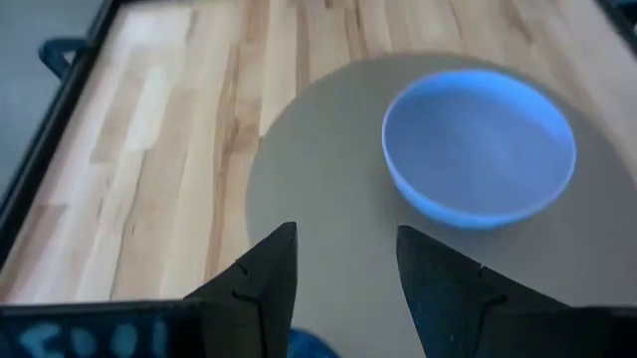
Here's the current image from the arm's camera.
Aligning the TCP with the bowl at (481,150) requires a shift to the right.
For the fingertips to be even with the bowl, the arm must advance 0.221 m.
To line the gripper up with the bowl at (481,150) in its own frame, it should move 0.151 m to the right and 0.026 m down.
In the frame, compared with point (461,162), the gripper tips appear lower.
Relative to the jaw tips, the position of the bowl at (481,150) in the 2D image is higher.
